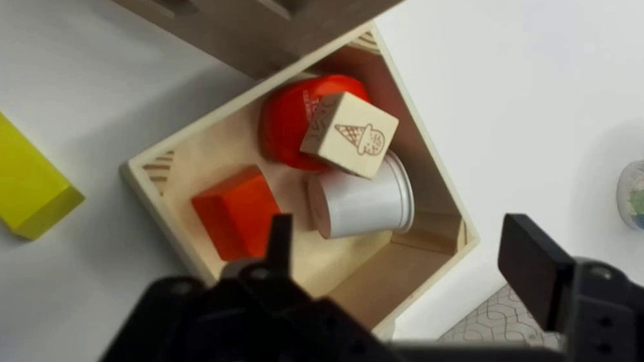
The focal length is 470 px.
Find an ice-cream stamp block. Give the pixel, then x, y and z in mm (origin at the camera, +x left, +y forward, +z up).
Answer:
(362,138), at (-19, 227, 20)

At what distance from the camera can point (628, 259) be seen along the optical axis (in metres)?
0.435

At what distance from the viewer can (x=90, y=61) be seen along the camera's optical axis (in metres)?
0.226

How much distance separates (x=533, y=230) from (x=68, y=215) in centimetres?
20.1

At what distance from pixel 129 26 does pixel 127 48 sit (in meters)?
0.011

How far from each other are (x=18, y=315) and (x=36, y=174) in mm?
69

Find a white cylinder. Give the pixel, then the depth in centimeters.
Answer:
(366, 202), 25.1 centimeters

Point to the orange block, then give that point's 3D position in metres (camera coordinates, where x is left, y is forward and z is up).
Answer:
[240, 211], at (0.040, 0.229, -0.015)

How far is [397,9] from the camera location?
0.309m

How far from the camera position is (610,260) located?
0.423m

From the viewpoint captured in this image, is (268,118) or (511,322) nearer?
(268,118)

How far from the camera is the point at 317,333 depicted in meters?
0.090

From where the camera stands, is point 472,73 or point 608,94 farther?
point 608,94

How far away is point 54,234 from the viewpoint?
0.221 meters

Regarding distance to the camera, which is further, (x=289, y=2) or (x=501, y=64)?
(x=501, y=64)

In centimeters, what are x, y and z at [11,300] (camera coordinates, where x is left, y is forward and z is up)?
(14.2, 21.4, -5.5)

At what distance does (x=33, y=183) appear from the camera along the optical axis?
0.200 m

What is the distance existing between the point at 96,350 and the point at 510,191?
297mm

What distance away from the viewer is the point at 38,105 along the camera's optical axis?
0.216m

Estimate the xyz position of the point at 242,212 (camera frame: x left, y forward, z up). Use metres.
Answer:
(0.039, 0.229, -0.016)

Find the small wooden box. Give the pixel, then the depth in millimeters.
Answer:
(399, 280), 268 millimeters
